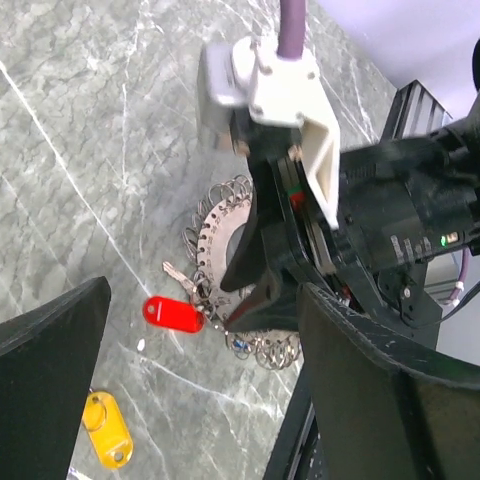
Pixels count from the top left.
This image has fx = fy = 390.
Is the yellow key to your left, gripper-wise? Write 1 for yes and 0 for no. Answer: 1
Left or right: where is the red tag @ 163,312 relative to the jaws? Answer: left
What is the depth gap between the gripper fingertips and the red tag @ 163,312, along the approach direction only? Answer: 6.1cm
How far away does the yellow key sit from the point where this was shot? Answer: 24.1cm
